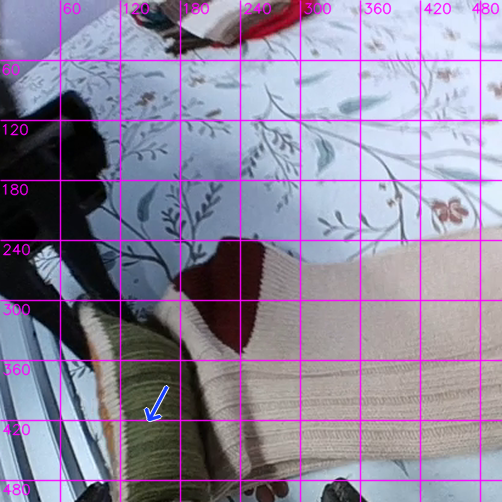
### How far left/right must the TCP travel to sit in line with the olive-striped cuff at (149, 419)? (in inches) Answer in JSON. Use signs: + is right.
{"right_in": -0.8}

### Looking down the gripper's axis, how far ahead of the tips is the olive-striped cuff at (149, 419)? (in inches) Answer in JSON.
{"result_in": 1.3}

